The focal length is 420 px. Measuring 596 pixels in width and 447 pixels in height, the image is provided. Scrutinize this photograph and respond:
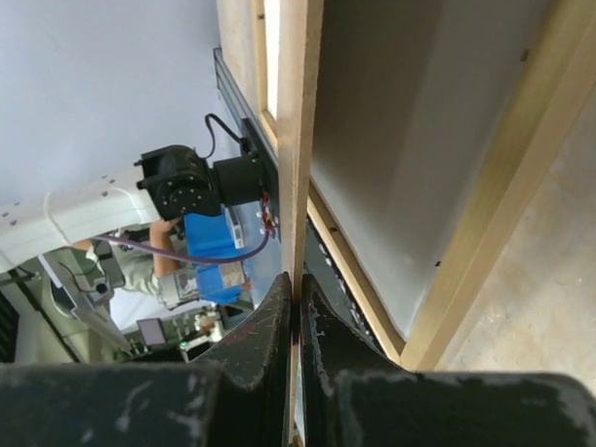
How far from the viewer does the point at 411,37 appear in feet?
0.66

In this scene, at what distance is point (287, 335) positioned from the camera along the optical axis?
0.316 ft

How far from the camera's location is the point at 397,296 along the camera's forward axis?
0.29 meters

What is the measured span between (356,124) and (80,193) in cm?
37.4

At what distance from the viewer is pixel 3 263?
1.617 feet

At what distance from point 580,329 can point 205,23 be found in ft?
2.40

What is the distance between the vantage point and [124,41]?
688 mm

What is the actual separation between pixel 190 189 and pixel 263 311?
421mm

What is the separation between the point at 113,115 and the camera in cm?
76.1

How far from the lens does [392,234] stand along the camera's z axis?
0.27 meters

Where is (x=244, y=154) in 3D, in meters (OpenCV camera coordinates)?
(-0.077, -0.099, 0.609)

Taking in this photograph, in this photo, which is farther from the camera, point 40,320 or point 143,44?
point 40,320

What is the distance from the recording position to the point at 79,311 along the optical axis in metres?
0.80

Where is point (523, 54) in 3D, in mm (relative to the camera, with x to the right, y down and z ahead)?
(77, -58, 141)

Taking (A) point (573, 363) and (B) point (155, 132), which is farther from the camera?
(B) point (155, 132)

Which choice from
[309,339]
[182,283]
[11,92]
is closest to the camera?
[309,339]

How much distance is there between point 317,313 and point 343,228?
0.25 metres

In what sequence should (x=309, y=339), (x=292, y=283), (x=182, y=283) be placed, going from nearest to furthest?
(x=309, y=339) → (x=292, y=283) → (x=182, y=283)

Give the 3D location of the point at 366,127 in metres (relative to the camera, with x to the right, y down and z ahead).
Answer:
(0.044, -0.062, 0.271)

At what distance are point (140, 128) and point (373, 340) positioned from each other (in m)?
0.64

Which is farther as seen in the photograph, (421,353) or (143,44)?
(143,44)

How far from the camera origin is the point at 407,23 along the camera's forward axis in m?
0.20

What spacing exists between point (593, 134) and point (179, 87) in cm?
74.7
